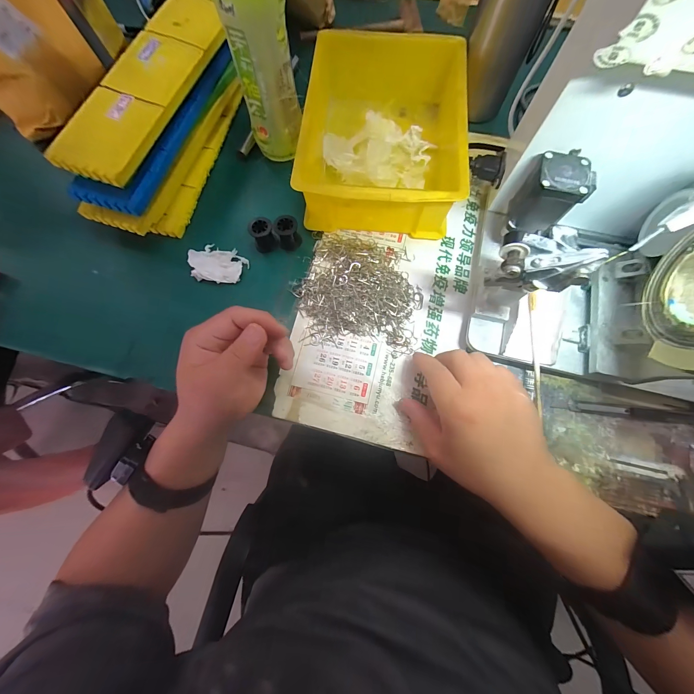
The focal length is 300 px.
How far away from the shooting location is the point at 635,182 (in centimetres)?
26.4

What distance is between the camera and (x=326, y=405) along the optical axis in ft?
1.01

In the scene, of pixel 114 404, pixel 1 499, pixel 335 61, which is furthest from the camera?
pixel 114 404

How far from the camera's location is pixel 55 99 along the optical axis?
375 mm

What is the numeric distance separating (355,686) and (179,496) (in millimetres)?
197

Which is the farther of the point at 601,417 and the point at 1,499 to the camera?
the point at 1,499

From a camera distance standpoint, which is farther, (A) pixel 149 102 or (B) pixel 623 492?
(A) pixel 149 102

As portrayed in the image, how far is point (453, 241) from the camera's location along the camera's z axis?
36.1 cm

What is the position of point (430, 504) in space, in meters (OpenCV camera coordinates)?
(0.116, 0.220, 0.413)

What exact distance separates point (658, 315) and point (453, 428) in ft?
0.56

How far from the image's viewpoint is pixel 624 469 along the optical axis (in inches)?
11.45

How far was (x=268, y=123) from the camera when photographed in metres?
0.35

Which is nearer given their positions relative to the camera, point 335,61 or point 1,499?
point 335,61

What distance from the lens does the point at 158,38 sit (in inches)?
13.18

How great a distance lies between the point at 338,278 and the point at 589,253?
222 mm

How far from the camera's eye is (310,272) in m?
0.35

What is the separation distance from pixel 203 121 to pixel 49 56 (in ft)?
0.64

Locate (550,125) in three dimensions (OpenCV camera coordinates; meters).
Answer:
(0.171, -0.186, 0.249)

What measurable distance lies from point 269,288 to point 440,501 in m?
0.37

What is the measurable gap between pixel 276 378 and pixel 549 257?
10.36 inches

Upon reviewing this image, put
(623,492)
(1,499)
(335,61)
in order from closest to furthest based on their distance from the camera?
(623,492), (335,61), (1,499)

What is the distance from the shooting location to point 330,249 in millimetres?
353

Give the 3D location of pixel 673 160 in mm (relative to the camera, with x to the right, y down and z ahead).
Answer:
(265, -152, 241)
